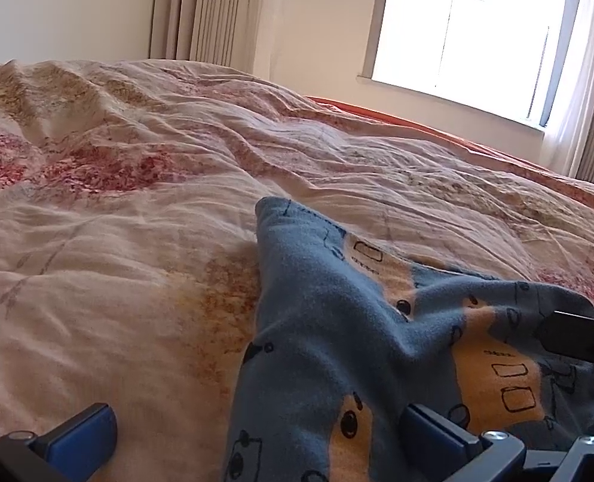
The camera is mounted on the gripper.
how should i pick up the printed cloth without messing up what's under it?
pinch a raised fold of the cloth and lift it gently so you don't grab the bedding too.
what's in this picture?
a blue and orange printed piece of fabric lies crumpled on a patterned bedspread, with gripper fingers at the bottom and a bright window behind.
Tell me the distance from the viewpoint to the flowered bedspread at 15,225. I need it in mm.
About 246 millimetres from the camera.
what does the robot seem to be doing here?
handling or folding a piece of clothing
